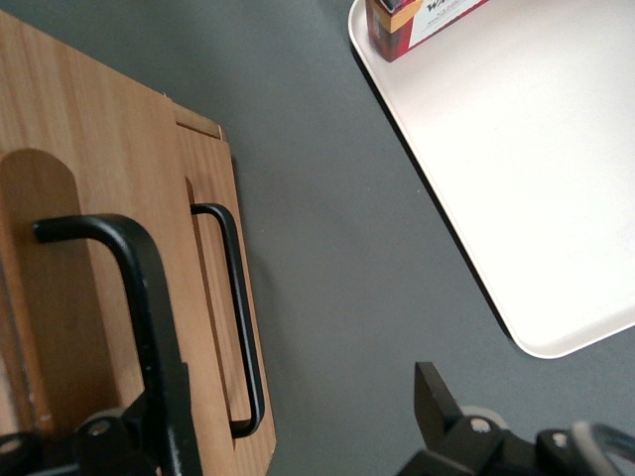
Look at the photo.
depth at the handle located at (x=241, y=428)	27.0 cm
lateral gap to the handle located at (x=241, y=428)	4.8 cm to the left
Aim at the handle located at (x=241, y=428) image vertical direction	down
